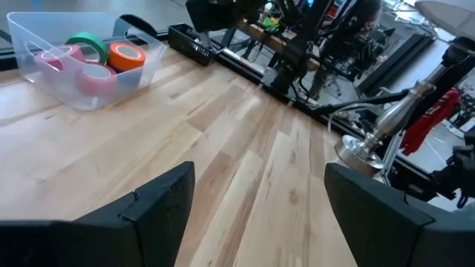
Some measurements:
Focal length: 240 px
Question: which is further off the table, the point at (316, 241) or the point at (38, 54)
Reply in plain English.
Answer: The point at (38, 54) is higher.

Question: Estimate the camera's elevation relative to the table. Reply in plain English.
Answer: It's 261 mm up.

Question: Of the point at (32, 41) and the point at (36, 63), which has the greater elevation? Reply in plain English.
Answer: It's the point at (32, 41).

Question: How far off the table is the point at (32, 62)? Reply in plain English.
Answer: Its height is 42 mm.

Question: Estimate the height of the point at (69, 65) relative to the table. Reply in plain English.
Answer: Its height is 70 mm.

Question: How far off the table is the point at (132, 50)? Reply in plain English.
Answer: Its height is 54 mm.

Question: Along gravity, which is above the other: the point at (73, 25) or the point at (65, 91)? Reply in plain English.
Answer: It's the point at (73, 25).

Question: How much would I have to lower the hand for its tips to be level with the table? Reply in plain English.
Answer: I'd estimate 194 mm.

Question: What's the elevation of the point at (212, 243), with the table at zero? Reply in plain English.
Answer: Its height is 0 mm.

